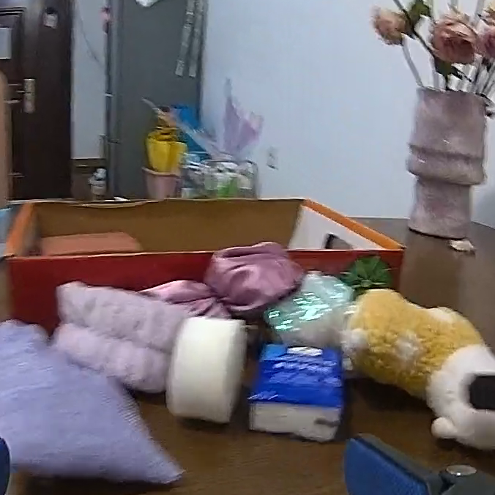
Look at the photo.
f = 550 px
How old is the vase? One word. Unknown
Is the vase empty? No, there are pink flowers in it.
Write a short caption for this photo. Soft items, a white roll and a plush toy lie in front of an open box on a dark table.
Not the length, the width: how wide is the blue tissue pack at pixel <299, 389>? 5.5 centimetres
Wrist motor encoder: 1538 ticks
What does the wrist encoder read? 1538 ticks
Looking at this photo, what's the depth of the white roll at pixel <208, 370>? 29.5 centimetres
